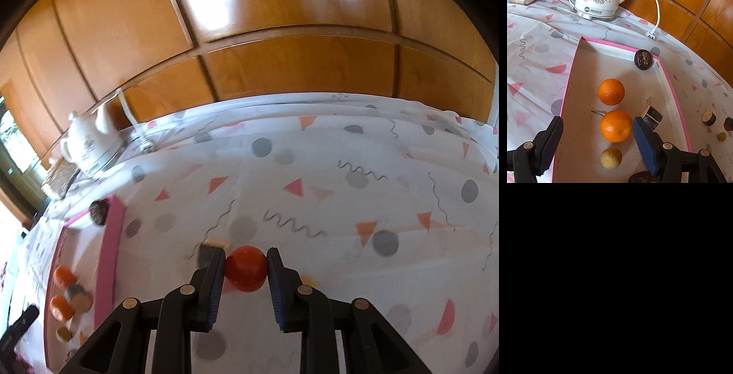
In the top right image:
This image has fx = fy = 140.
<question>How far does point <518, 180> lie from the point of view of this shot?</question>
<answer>Around 4.0cm</answer>
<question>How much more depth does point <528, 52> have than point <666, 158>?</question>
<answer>Around 14.2cm</answer>
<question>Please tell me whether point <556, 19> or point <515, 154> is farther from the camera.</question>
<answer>Point <556, 19></answer>
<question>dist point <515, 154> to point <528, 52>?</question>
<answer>Around 23.0cm</answer>
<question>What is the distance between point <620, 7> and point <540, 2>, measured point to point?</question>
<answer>Around 32.1cm</answer>
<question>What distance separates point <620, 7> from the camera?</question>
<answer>Around 47.7cm</answer>
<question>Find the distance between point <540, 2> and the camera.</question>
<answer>Around 36.9cm</answer>
